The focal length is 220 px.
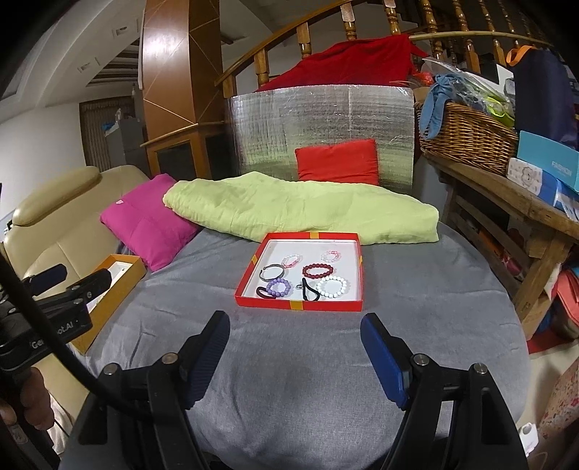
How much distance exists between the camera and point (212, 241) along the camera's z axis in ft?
2.306

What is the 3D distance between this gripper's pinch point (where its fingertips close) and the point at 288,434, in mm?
243

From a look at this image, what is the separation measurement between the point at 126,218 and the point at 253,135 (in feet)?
2.582

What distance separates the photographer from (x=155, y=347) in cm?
37.0

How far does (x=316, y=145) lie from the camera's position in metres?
1.054

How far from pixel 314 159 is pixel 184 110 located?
72.9 cm

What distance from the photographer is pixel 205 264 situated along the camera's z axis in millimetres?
603

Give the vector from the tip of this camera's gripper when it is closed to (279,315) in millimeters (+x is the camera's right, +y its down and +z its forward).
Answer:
(-28, 84, 300)

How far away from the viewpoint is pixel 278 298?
0.468 metres

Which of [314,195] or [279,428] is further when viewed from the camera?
[314,195]

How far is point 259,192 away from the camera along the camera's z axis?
2.567 ft

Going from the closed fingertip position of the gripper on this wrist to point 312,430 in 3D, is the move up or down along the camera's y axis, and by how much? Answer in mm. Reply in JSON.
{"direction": "down", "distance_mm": 211}

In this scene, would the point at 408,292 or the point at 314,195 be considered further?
the point at 314,195

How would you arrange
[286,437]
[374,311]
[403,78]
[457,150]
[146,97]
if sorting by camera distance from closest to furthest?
[286,437] → [374,311] → [457,150] → [403,78] → [146,97]

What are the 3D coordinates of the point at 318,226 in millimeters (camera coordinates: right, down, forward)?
(74, -83, 640)

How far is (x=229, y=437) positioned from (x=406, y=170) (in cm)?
122.1

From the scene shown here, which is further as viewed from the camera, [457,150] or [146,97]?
[146,97]

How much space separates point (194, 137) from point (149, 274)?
73.5cm

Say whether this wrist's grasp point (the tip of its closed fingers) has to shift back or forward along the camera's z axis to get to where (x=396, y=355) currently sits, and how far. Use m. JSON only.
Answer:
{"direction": "back", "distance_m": 0.051}

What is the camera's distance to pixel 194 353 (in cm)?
8.0

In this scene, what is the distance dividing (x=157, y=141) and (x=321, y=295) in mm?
1192

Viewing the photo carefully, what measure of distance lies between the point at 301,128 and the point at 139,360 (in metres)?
1.159

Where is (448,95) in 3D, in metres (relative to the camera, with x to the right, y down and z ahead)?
(0.522, -0.539, 0.462)

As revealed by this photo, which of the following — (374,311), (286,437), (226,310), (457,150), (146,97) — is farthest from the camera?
(146,97)

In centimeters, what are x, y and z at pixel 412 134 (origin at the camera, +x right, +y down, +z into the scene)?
(58.0, -58.8, 85.4)

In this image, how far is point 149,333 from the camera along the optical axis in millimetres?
403

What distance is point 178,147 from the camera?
979 millimetres
